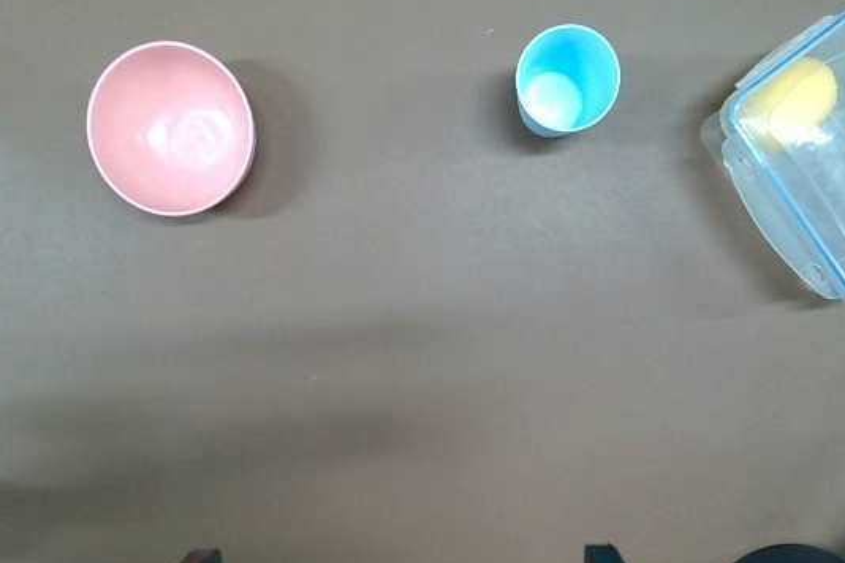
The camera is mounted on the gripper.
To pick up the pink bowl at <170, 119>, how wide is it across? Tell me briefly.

About 13.2 centimeters across.

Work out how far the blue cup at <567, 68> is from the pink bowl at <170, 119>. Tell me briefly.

Roughly 33.7 centimeters.

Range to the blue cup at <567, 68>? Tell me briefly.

50.5 centimeters from the camera.

